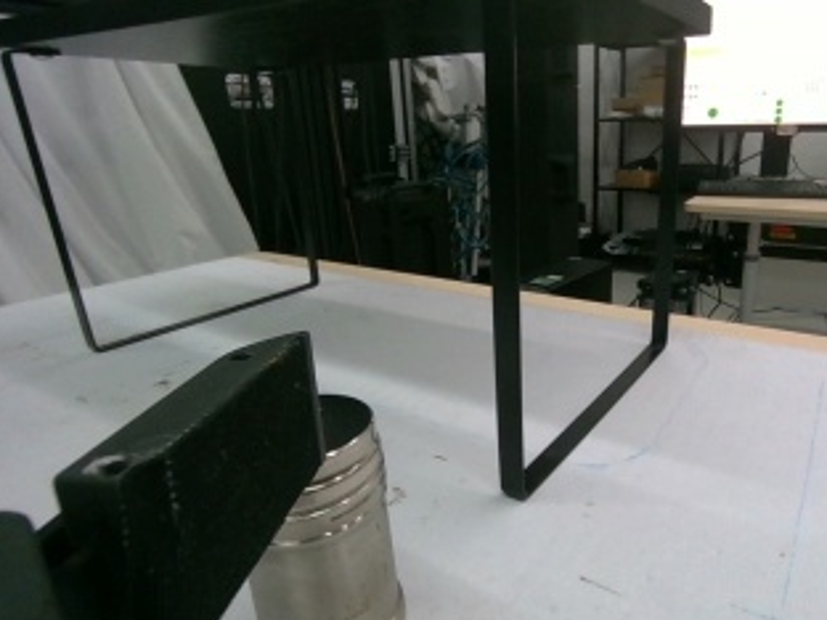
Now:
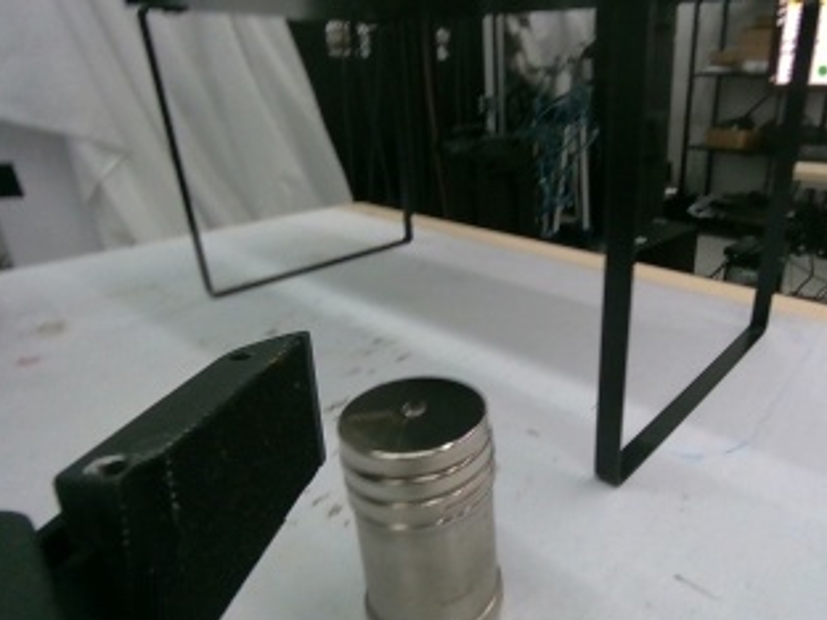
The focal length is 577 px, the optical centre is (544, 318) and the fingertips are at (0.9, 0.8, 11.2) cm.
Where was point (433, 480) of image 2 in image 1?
[319, 490]
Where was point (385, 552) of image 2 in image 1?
[273, 573]
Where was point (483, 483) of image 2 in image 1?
[373, 492]
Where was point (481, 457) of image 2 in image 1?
[369, 465]
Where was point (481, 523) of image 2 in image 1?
[373, 534]
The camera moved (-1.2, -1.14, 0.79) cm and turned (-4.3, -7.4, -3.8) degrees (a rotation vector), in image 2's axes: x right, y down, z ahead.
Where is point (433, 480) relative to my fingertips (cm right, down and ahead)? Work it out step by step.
Same point in image 1: (319, 490)
Lens distortion: small
With the camera's turn undone = (319, 490) rotated by (4.3, 7.4, 3.8) degrees = (396, 426)
Shift in y = 426 - 480 = -54 px
Pixels from centre = 426 - 318 = 108 px
Depth = (focal length · move down - pixels from centre · move ahead) / shift = (577 · (-1.14) - 108 · 0.79) / (-54) = (-657.78 - 85.32) / (-54) = -743.1 / (-54) = 13.8 cm
Right of the camera = (x - centre x) · depth / focal length = (433 - 544) · 13.8 / 577 = -2.7 cm
Down from the camera = (y - centre y) · depth / focal length = (480 - 318) · 13.8 / 577 = 3.9 cm
From the fingertips = (right, down, depth) - fingertips = (-2.7, 3.9, 13.8) - (0.9, 0.8, 11.2) = (-3.6, 3.1, 2.6) cm
If I closed now, would that point be between the fingertips? no
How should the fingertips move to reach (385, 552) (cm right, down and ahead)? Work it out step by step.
Same point in image 1: (273, 573)
Lens distortion: small
With the camera's turn undone = (273, 573) rotated by (4.3, 7.4, 3.8) degrees = (352, 497)
Shift in y = 497 - 552 = -55 px
Pixels from centre = 497 - 318 = 179 px
Depth = (focal length · move down - pixels from centre · move ahead) / shift = (577 · (-1.14) - 179 · 0.79) / (-55) = (-657.78 - 141.41) / (-55) = -799.19 / (-55) = 14.5 cm
Right of the camera = (x - centre x) · depth / focal length = (385 - 544) · 14.5 / 577 = -4.0 cm
Down from the camera = (y - centre y) · depth / focal length = (552 - 318) · 14.5 / 577 = 5.9 cm
From the fingertips = (right, down, depth) - fingertips = (-4.0, 5.9, 14.5) - (0.9, 0.8, 11.2) = (-4.9, 5.1, 3.3) cm
If I closed now, would that point be between the fingertips? no
